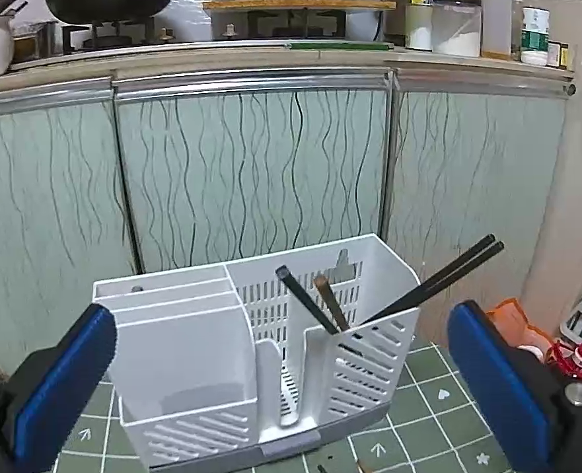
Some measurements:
1. distance camera the point at (148, 255)
695 mm, roughly.
2. which is deeper the point at (507, 431) or the point at (62, 129)
The point at (62, 129) sits farther back.
3. The point at (148, 255) from the point at (262, 47), distance?
The distance is about 419 mm.
4. Distance from the point at (507, 431) to the point at (156, 211)?
Around 652 mm.
5. How far off is the point at (262, 47) from whoever took this picture?
Roughly 640 mm.
